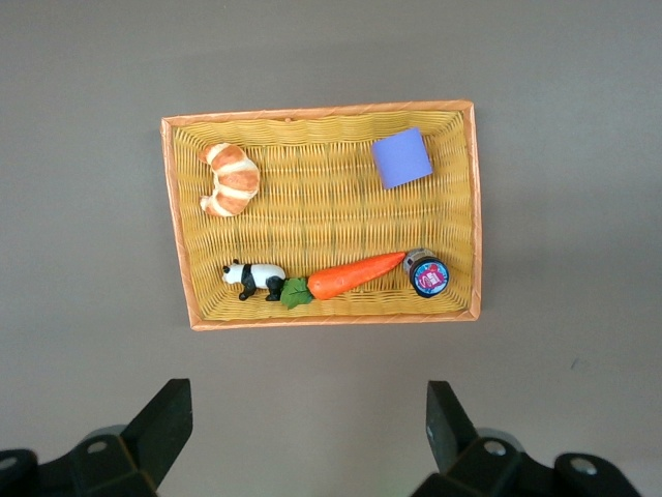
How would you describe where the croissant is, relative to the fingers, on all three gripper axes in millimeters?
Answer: The move is 120mm to the left, 137mm up and 372mm forward.
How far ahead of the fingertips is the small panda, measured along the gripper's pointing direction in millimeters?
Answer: Roughly 401mm ahead of the tips.
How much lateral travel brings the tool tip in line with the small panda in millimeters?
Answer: 101mm to the left.
